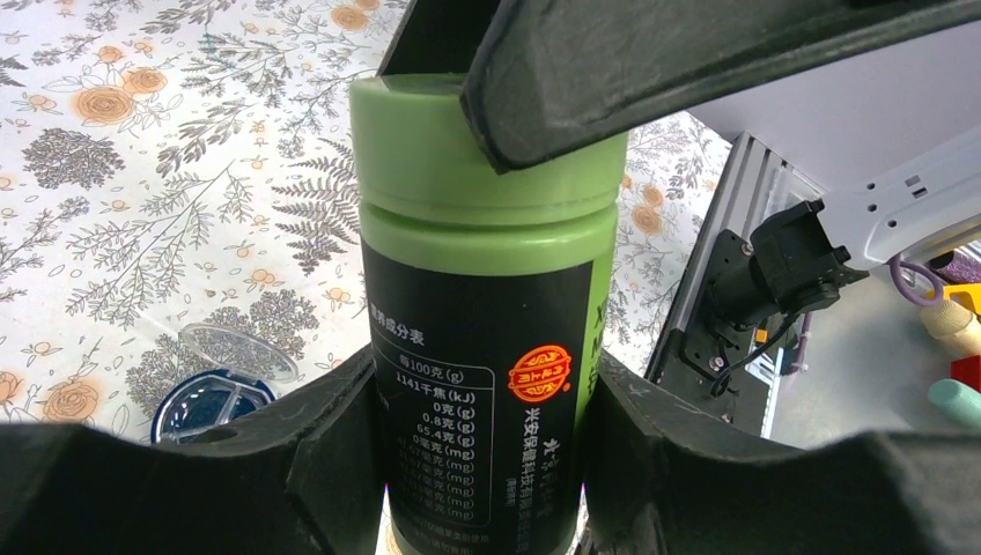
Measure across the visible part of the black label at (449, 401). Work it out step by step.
True span ≈ 3.9 cm
Edges: (381, 398), (575, 408)
Span in pixels = √((575 - 381)² + (408 - 398)²) = 194 px
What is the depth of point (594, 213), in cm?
8.3
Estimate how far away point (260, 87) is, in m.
0.471
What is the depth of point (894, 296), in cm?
66.7
